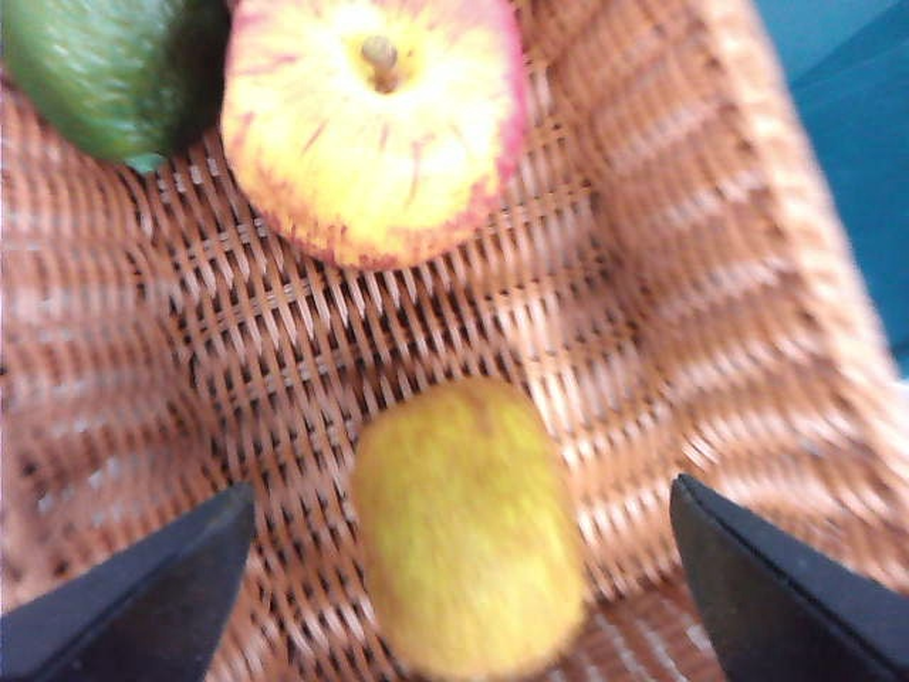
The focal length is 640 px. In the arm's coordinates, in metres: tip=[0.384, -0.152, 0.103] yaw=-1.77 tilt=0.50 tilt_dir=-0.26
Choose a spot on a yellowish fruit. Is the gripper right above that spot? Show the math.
Yellowish fruit: at (467, 527)
Going straight down, the gripper lands at: (468, 490)
Offset right in the picture ≈ 0.000 m
Offset up in the picture ≈ -0.008 m
Picture right, in the arm's axes = (cos(yaw), sin(yaw)) = (cos(-1.77), sin(-1.77)) = (-0.198, -0.980)
Picture up, in the arm's axes = (-sin(yaw), cos(yaw)) = (0.980, -0.198)
Move = offset right * picture right + offset up * picture up = 0.000 * (-0.198, -0.980) + (-0.008) * (0.980, -0.198) = (-0.008, 0.002) m
Target = tip + move = (0.384, -0.152) + (-0.008, 0.002) = (0.376, -0.150) m
Distance to move = sqrt((-0.008)^2 + 0.002^2) = 0.008 m
Lined up (within 0.02 m)? 0.008 < 0.02, so yes
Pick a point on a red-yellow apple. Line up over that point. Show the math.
Red-yellow apple: at (372, 120)
Going straight down, the gripper lands at: (468, 490)
Offset right in the picture ≈ -0.019 m
Offset up in the picture ≈ 0.074 m
Picture right, in the arm's axes = (cos(yaw), sin(yaw)) = (cos(-1.77), sin(-1.77)) = (-0.198, -0.980)
Picture up, in the arm's axes = (-sin(yaw), cos(yaw)) = (0.980, -0.198)
Move = offset right * picture right + offset up * picture up = -0.019 * (-0.198, -0.980) + 0.074 * (0.980, -0.198) = (0.076, 0.004) m
Target = tip + move = (0.384, -0.152) + (0.076, 0.004) = (0.460, -0.148) m
Distance to move = sqrt(0.076^2 + 0.004^2) = 0.076 m
Already lined up (within 0.02 m)? 0.076 >= 0.02, so no
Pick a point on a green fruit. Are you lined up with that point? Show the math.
Green fruit: at (107, 73)
Going straight down, the gripper lands at: (468, 490)
Offset right in the picture ≈ -0.081 m
Offset up in the picture ≈ 0.095 m
Picture right, in the arm's axes = (cos(yaw), sin(yaw)) = (cos(-1.77), sin(-1.77)) = (-0.198, -0.980)
Picture up, in the arm's axes = (-sin(yaw), cos(yaw)) = (0.980, -0.198)
Move = offset right * picture right + offset up * picture up = -0.081 * (-0.198, -0.980) + 0.095 * (0.980, -0.198) = (0.109, 0.061) m
Target = tip + move = (0.384, -0.152) + (0.109, 0.061) = (0.493, -0.091) m
Distance to move = sqrt(0.109^2 + 0.061^2) = 0.125 m
Lined up (within 0.02 m)? 0.125 >= 0.02, so no
